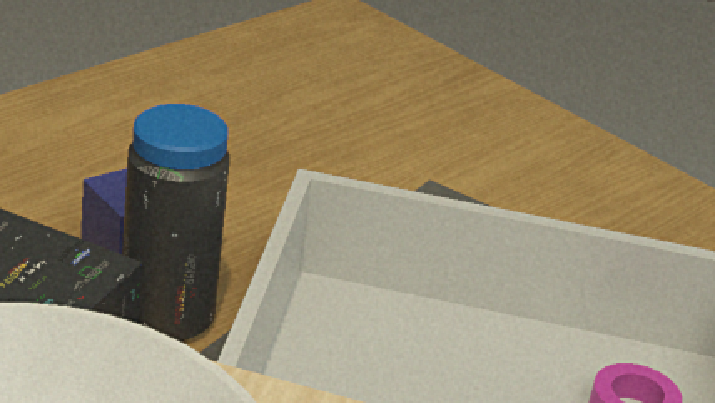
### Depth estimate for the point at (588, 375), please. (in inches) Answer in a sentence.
From the lens, the point at (588, 375) is about 37.7 in away.

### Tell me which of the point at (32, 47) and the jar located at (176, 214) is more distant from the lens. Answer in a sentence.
In this photo, of the point at (32, 47) and the jar located at (176, 214), the more distant one is the point at (32, 47).

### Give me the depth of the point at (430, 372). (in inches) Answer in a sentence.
The photo places the point at (430, 372) at a depth of 37.0 in.

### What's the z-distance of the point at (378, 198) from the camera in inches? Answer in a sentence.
From the viewpoint of this photo, the point at (378, 198) is 38.3 in away.

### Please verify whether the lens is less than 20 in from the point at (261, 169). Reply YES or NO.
NO

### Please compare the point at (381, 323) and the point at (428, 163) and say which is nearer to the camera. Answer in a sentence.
Between the point at (381, 323) and the point at (428, 163), the one that comes first in depth is the point at (381, 323).

